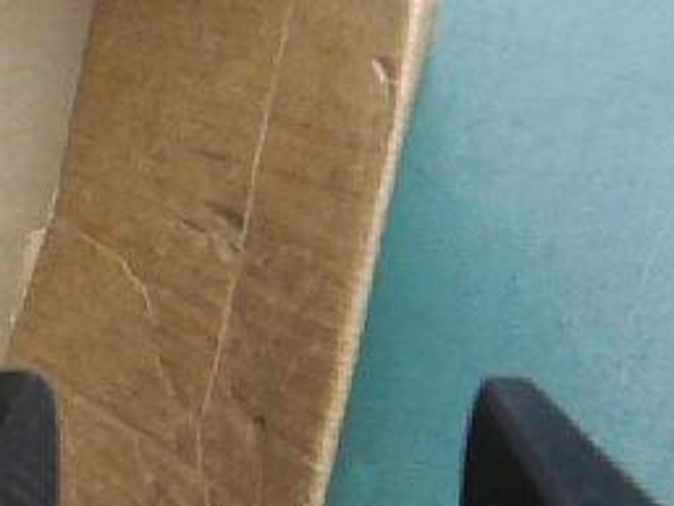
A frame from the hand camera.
From the camera's viewpoint, the farther of point (389, 226) and point (538, 399) is point (389, 226).
The scene depth at point (586, 135) is 31.1 centimeters.
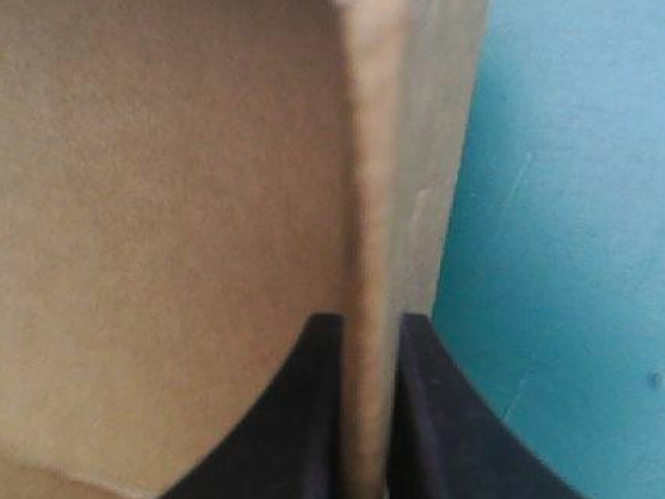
From the camera's viewpoint, the farther of point (650, 396) and point (319, 359) is point (650, 396).
The scene depth at point (616, 498) is 20.5 centimeters.
